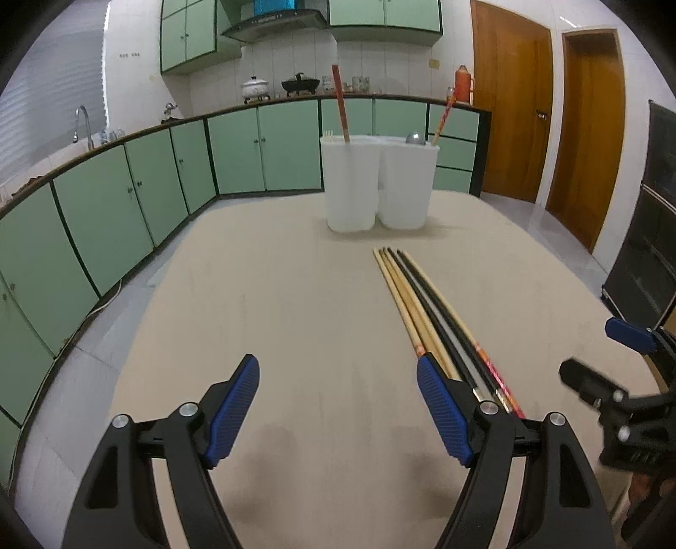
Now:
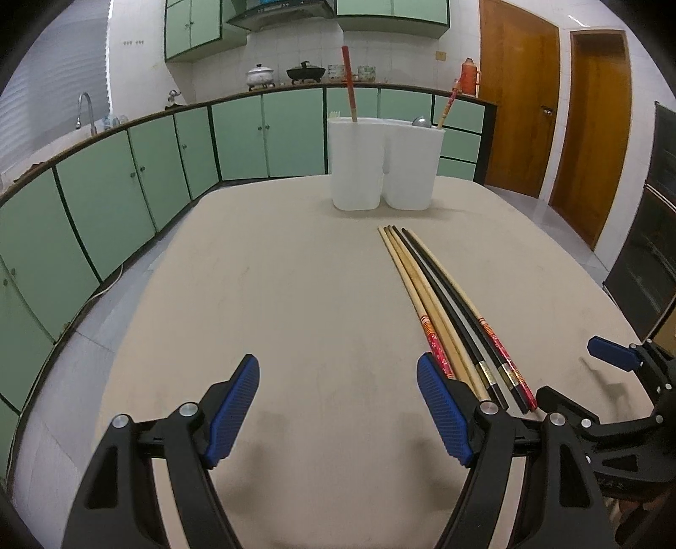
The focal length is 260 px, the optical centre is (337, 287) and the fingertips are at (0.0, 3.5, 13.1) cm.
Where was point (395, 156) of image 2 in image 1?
[390, 173]
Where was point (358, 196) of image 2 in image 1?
[353, 217]
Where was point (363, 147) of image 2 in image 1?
[356, 167]
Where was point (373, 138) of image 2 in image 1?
[366, 158]
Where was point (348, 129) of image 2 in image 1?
[341, 150]
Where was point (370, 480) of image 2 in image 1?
[369, 489]
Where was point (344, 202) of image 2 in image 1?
[339, 224]
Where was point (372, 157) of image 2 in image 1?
[366, 177]
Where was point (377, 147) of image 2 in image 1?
[371, 167]
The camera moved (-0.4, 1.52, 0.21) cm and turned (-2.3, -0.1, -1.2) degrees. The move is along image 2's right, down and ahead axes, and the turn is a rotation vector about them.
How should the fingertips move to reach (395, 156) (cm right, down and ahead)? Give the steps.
In image 1: (390, 173)
Lens distortion: too large to triangulate
Estimated depth ~ 29.2 cm
Right of the camera ~ 7.3 cm
Down from the camera ~ -16.6 cm
Offset = (right, down, depth) - fingertips = (7.3, -16.6, 29.2) - (0.0, 3.5, 13.1) = (7.3, -20.1, 16.1) cm
Between the fingers? no
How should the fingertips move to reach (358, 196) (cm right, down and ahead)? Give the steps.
In image 1: (353, 217)
Lens distortion: too large to triangulate
Estimated depth ~ 32.8 cm
Right of the camera ~ 2.8 cm
Down from the camera ~ -12.1 cm
Offset = (right, down, depth) - fingertips = (2.8, -12.1, 32.8) - (0.0, 3.5, 13.1) = (2.8, -15.6, 19.7) cm
Between the fingers? no
